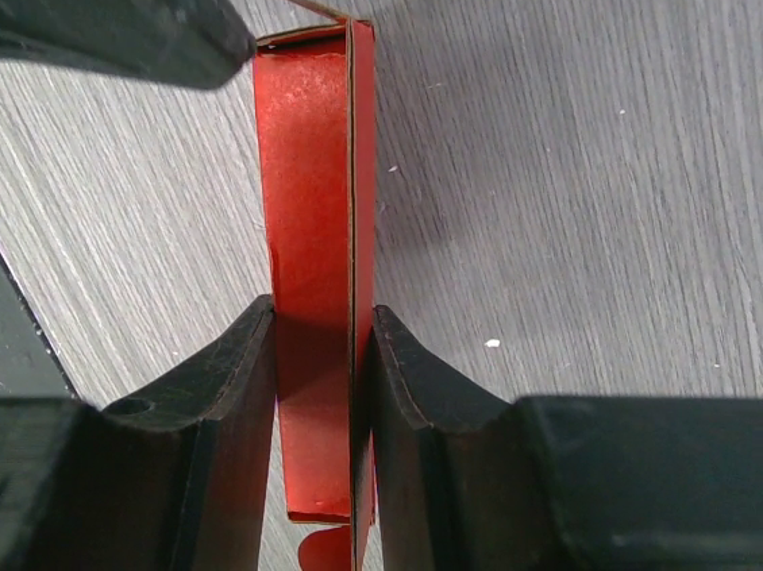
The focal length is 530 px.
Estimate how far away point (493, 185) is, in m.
0.188
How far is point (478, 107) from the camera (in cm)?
18.0
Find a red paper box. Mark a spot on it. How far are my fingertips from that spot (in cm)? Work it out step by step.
Where the fingertips would meet: at (322, 310), depth ≈ 14.9 cm
Red paper box: at (311, 72), depth ≈ 10.3 cm
Forward = object depth - fingertip depth = 10.3 - 14.9 = -4.6 cm
Right of the fingertips ≈ -0.1 cm
Down from the fingertips ≈ -5.2 cm
Total distance = √(forward² + right² + down²) = √((-4.6)² + (-0.1)² + (-5.2)²) = 6.9 cm
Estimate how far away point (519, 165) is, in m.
0.185
